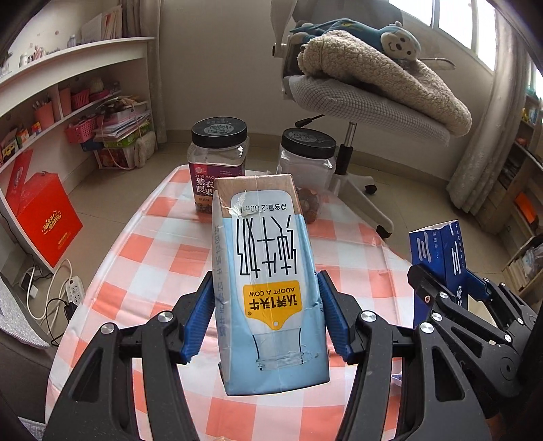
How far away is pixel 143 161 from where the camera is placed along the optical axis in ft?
3.289

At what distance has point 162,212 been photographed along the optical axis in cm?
39.3

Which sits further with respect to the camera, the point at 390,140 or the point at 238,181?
the point at 390,140

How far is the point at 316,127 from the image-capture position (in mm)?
1098

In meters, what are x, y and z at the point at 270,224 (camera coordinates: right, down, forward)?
(0.002, 0.000, 0.107)

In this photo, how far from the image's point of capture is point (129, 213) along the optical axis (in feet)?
2.483

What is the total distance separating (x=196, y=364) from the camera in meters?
0.209

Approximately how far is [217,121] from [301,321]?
0.341 m

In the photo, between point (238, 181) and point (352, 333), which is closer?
point (352, 333)

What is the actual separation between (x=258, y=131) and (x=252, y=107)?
15.5 centimetres

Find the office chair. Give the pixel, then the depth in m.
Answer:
(366, 98), 0.333 m

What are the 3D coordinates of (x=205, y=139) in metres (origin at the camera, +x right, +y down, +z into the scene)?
(-0.093, -0.127, 0.287)

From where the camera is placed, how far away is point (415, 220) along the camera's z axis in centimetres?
86.8

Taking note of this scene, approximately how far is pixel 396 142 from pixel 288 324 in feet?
4.496

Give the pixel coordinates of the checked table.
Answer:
(159,258)

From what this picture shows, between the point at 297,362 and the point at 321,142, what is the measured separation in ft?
1.030

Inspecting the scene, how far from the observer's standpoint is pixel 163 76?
90.7cm

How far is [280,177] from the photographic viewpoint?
12.1cm

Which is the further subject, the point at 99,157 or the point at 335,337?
the point at 99,157
